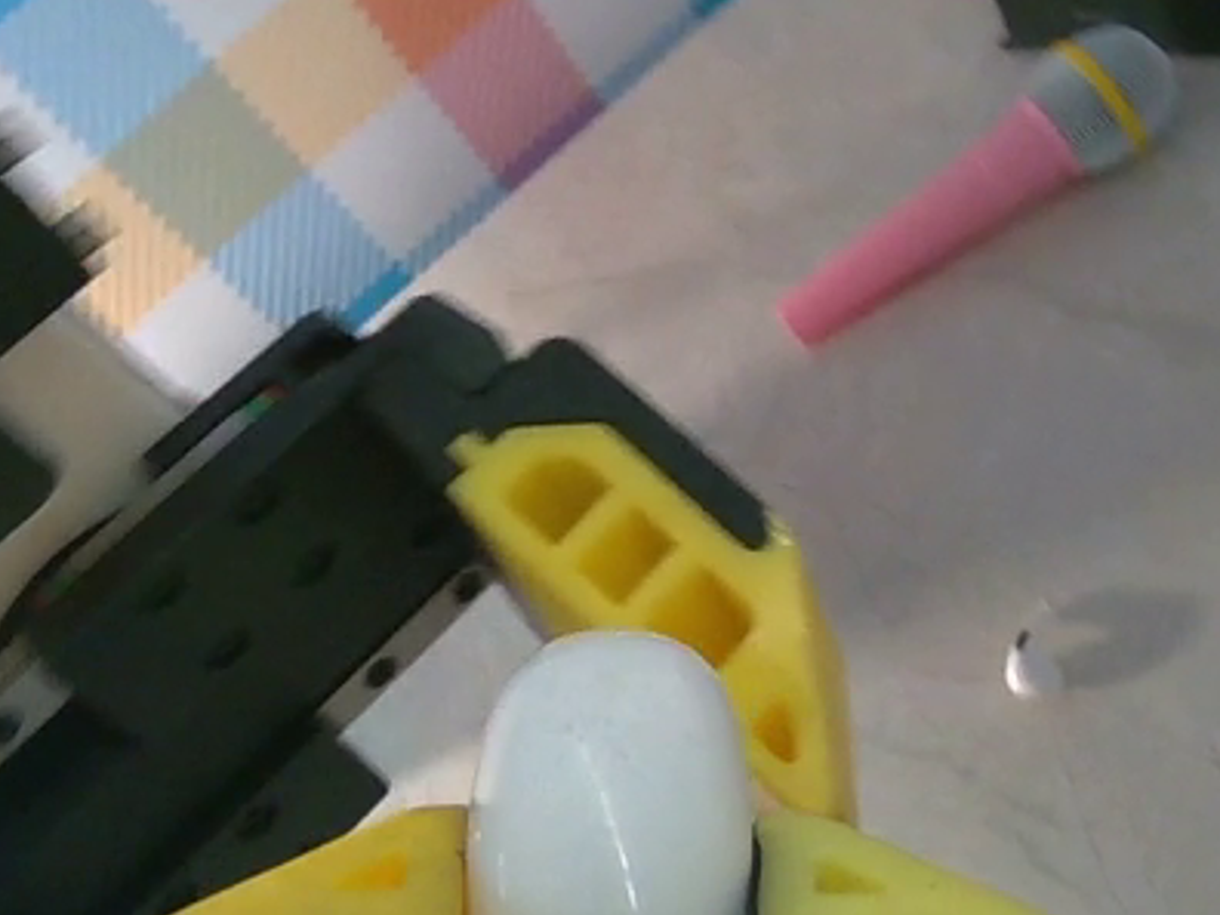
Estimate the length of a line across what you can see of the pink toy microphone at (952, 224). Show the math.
Real size ≈ 17.4 cm
Edge pixels: (816, 344), (1157, 46)
Size in the image = sqrt((1157 - 816)^2 + (344 - 46)^2) = 453 px
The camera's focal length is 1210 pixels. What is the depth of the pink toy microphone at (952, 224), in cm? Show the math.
Distance = focal length * real size / size in the image = 1210 * 17.4 / 453 = 46.5 cm
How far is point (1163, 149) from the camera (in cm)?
48.1
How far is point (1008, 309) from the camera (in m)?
0.475
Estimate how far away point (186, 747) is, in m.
0.165
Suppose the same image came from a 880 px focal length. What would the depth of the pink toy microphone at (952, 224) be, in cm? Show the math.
Distance = focal length * real size / size in the image = 880 * 17.4 / 453 = 33.8 cm
